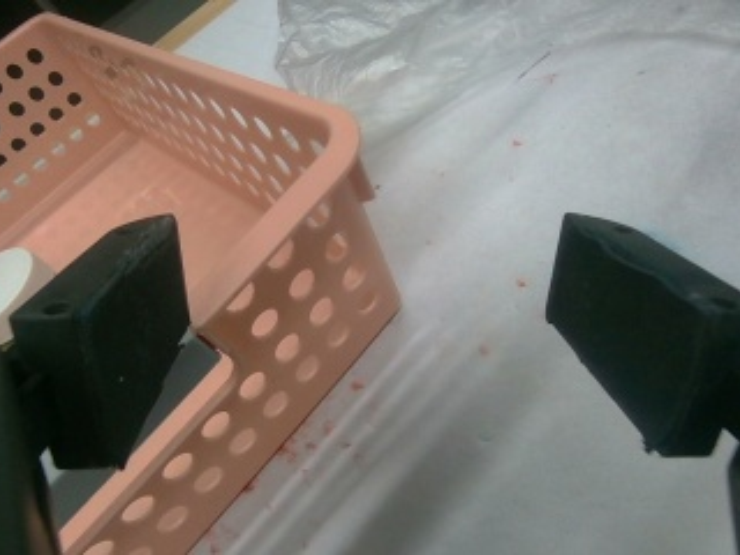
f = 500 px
- What distance separates the spot at (341, 479) from the camera? Report lengths in cm.
- Roughly 16.0 cm from the viewpoint.
- What is the distance between the camera and the pink perforated basket @ (301, 287)? Report lengths in cm.
- The pink perforated basket @ (301, 287) sits about 14.2 cm away.
- What is the distance between the camera and the spot at (722, 156)? Report lengths in cm.
- It's 18.4 cm away.
- How far from the camera would you say the spot at (724, 220) is? Report lengths in cm.
- I'd say 17.0 cm.
- what is distance of the spot at (627, 438) to the camera
Report lengths in cm.
- Its depth is about 14.3 cm.
- Depth to the spot at (602, 426), please. Report lengths in cm.
- I'd say 14.6 cm.
